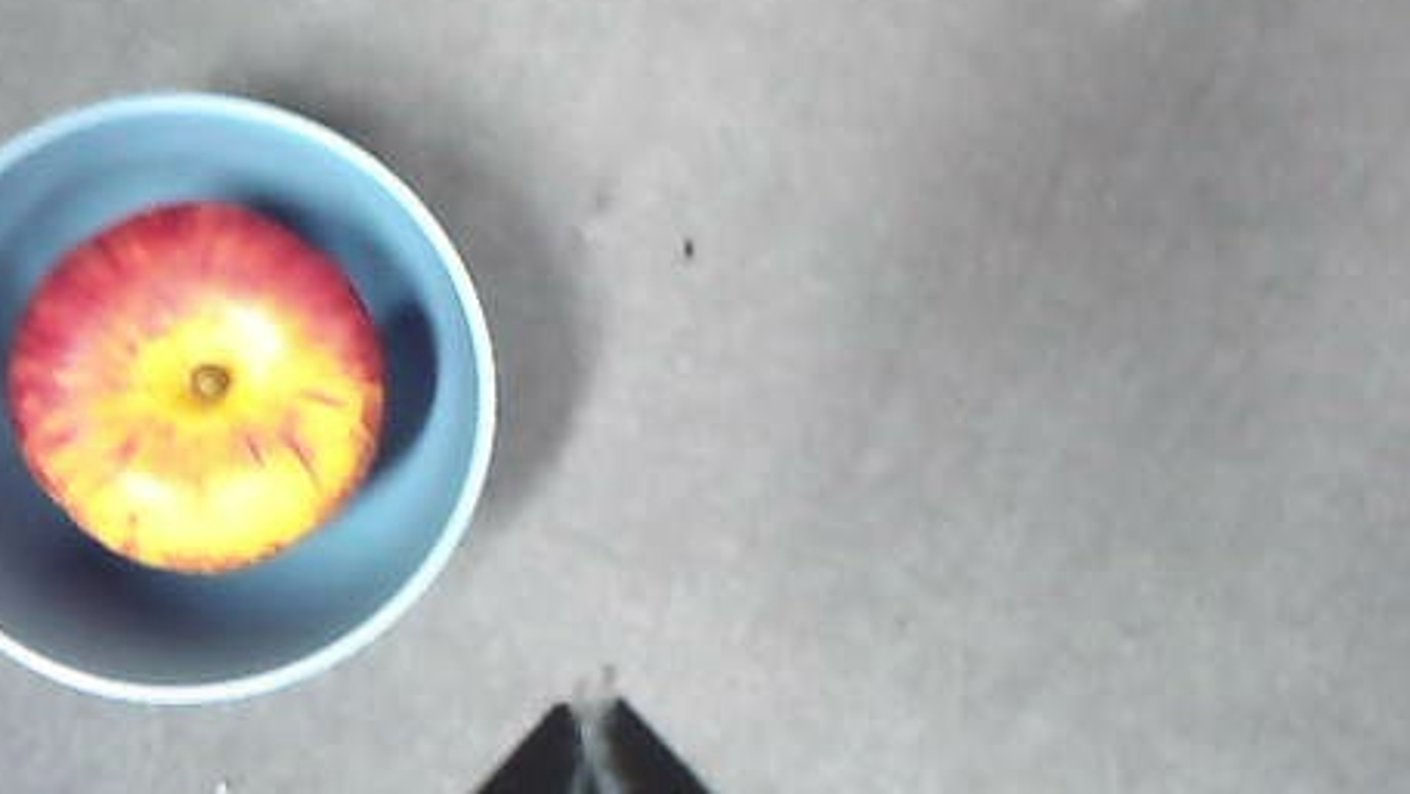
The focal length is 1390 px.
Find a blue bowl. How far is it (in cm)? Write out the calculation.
Pixel: (122, 628)
Edges: (179, 94), (179, 699)
Size in pixels = 699 - 94 = 605 px
Real size ≈ 12.1 cm
Depth = focal length × real size / size in pixels = 1390 × 12.1 / 605 = 27.8 cm
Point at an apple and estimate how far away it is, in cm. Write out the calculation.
Pixel: (196, 366)
Edges: (45, 487), (349, 285)
Size in pixels = √((349 - 45)² + (487 - 285)²) = 365 px
Real size ≈ 7.1 cm
Depth = focal length × real size / size in pixels = 1390 × 7.1 / 365 = 27.0 cm
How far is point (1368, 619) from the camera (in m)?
0.353
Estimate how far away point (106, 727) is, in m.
0.328
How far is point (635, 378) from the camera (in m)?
0.341
